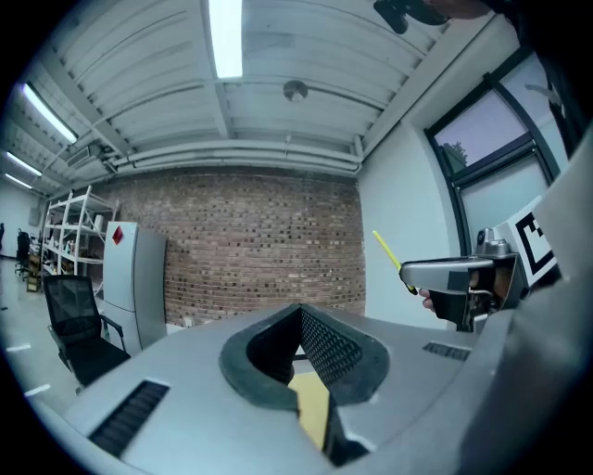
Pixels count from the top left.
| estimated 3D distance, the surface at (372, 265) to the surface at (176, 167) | 3.006 meters |
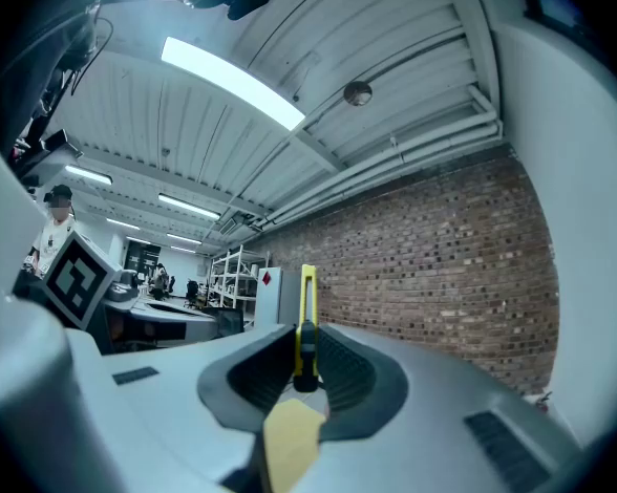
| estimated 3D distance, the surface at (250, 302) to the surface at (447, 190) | 3.832 meters |
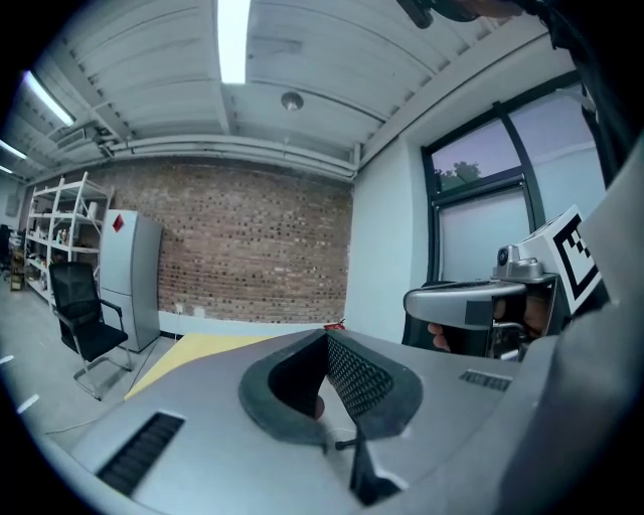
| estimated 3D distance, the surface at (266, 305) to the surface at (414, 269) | 1.703 meters |
